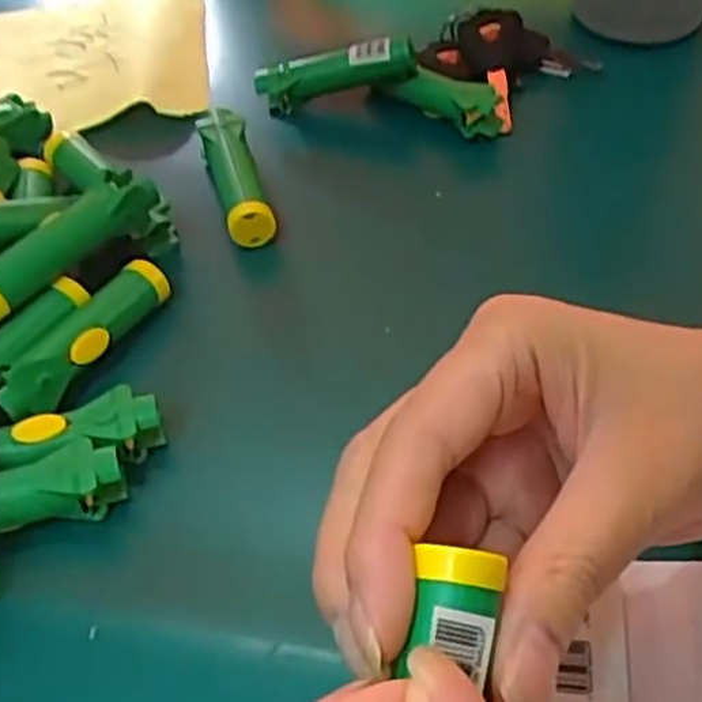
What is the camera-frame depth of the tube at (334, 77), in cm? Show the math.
Edges: (257, 94), (413, 47)
Actual span across the view ≈ 7.9 cm
Apparent span = sqrt((413 - 257)^2 + (94 - 47)^2) = 163 px
Focal length ≈ 910 px
Depth = focal length * actual span / apparent span = 910 * 7.9 / 163 = 44.1 cm
